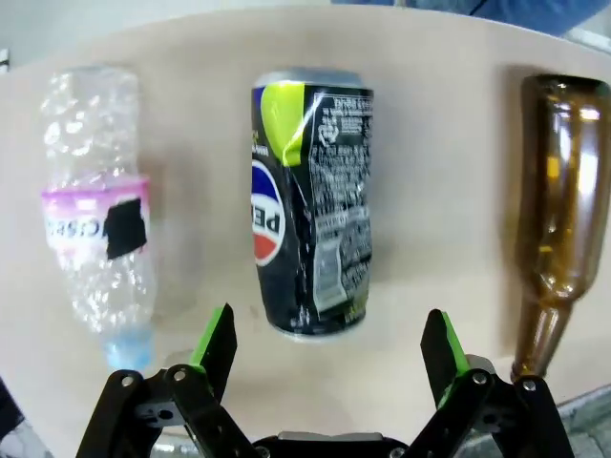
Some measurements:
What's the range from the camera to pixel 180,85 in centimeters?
16.4
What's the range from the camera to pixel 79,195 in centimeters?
13.6
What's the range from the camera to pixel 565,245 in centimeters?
13.7
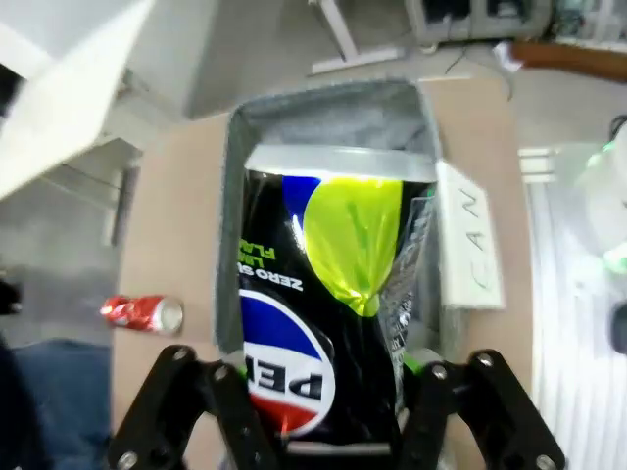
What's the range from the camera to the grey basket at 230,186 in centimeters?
37.3
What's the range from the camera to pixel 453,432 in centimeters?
31.2
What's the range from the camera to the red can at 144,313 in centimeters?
43.9
